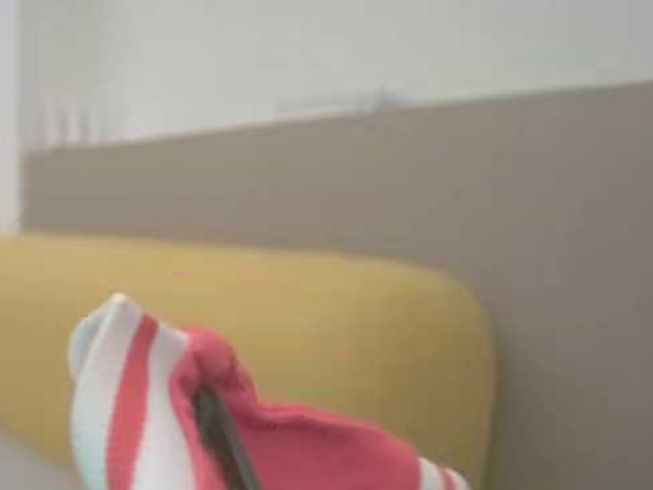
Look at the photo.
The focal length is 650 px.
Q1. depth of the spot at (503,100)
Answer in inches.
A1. 36.6 inches.

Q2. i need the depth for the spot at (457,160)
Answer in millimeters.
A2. 957 millimeters.

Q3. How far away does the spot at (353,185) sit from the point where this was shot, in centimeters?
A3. 104.9 centimeters.

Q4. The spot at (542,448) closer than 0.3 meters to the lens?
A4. Nope.

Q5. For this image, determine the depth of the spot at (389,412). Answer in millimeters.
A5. 678 millimeters.

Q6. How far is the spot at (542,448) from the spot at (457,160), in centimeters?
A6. 39.0 centimeters.

